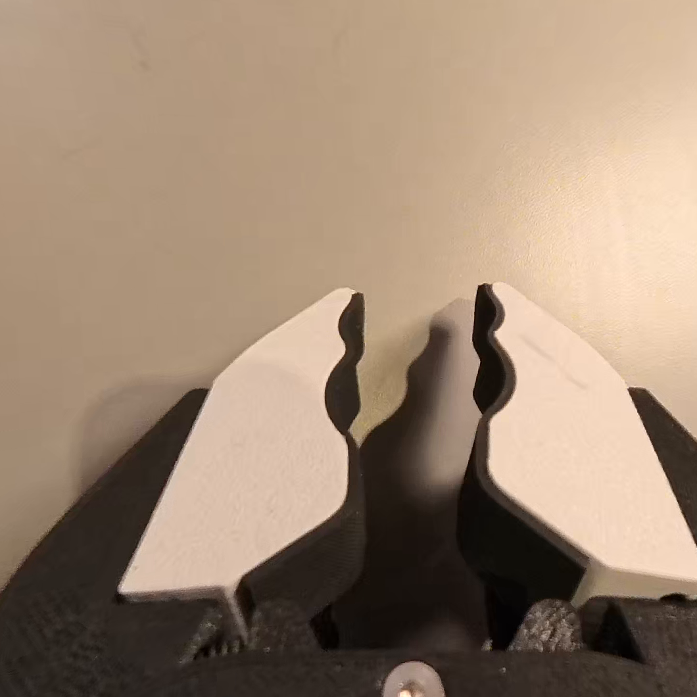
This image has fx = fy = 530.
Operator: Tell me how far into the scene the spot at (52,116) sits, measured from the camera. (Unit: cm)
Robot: The spot at (52,116) is at a depth of 16 cm.
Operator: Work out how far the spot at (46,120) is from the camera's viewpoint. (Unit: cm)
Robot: Relative to the camera, the spot at (46,120) sits at a depth of 16 cm.
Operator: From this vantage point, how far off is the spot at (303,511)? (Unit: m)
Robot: The spot at (303,511) appears at a camera distance of 0.07 m.
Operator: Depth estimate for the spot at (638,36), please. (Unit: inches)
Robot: Looking through the camera, the spot at (638,36) is about 7 in away.
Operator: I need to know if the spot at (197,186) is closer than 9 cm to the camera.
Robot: no
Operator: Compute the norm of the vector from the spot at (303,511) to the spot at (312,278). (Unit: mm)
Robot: Taking depth into account, the spot at (303,511) and the spot at (312,278) are 89 mm apart.
